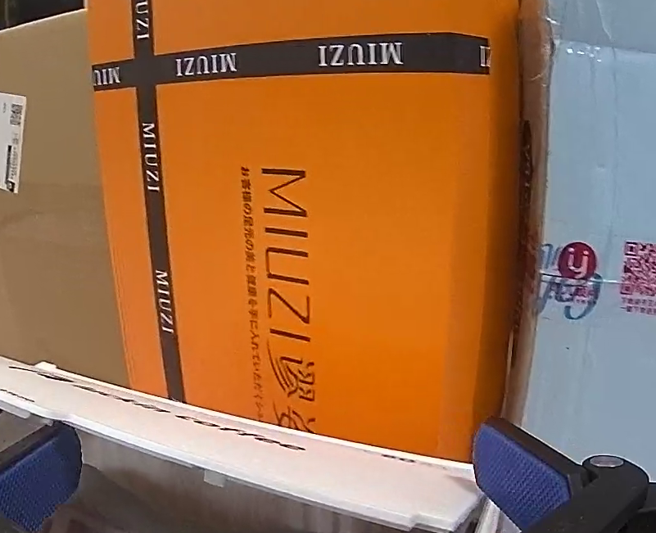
How much greater is the camera distance to pixel (187, 277) than to pixel (281, 42) (cm)? Format: JSON
=> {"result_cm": 6.4}
Give me the depth of pixel (328, 384). Use cm. Format: JSON
=> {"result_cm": 27.7}
I'd like the distance from the camera to pixel (600, 148). Use cm. Format: JSON
=> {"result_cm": 22.7}
Between pixel (423, 122) and pixel (21, 224), which is at greater depth? Format: JSON
=> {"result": "pixel (21, 224)"}
pixel (92, 309) further than 21 cm from cam
Format: JSON
=> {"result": true}
